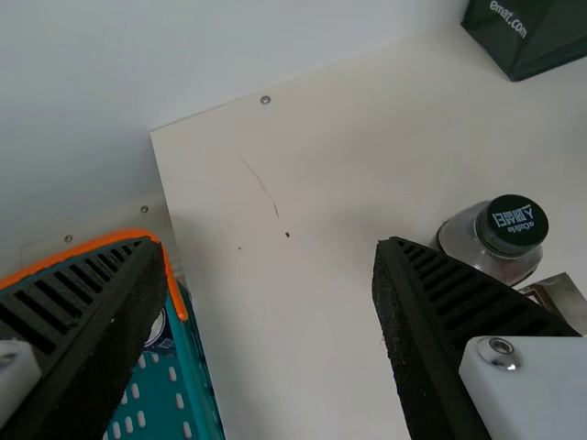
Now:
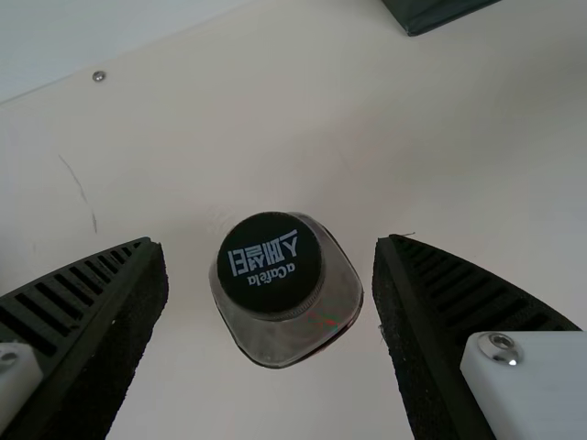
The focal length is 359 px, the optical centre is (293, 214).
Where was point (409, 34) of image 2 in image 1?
[512, 80]
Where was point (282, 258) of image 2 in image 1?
[525, 218]
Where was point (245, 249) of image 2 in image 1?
[502, 213]
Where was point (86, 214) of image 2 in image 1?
[268, 202]
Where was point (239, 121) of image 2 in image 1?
[383, 139]
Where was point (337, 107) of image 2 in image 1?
[460, 133]
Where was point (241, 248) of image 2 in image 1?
[500, 213]
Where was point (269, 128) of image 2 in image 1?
[407, 146]
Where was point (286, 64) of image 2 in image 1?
[416, 98]
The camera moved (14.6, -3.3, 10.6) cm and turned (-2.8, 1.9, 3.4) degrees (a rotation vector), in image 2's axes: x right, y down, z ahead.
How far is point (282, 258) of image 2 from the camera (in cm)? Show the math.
Same point in image 1: (525, 218)
Lens distortion: small
Corrected for the turn = (525, 218) rotated by (2.8, -1.9, -3.4) degrees = (508, 187)
Parallax in x = 508 − 282 = 226 px
Pixels from centre = 508 − 293 = 215 px
Depth = (focal length × move right − pixels from centre × move ahead) / parallax = (359 × 14.6 − 215 × 10.6) / 226 = (5241.4 − 2279) / 226 = 2962.4 / 226 = 13.1 cm
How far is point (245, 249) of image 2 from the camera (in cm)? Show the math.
Same point in image 1: (502, 213)
Lens distortion: small
Corrected for the turn = (502, 213) rotated by (2.8, -1.9, -3.4) degrees = (486, 184)
Parallax in x = 486 − 245 = 241 px
Pixels from centre = 486 − 293 = 193 px
Depth = (focal length × move right − pixels from centre × move ahead) / parallax = (359 × 14.6 − 193 × 10.6) / 241 = (5241.4 − 2045.8) / 241 = 3195.6 / 241 = 13.3 cm
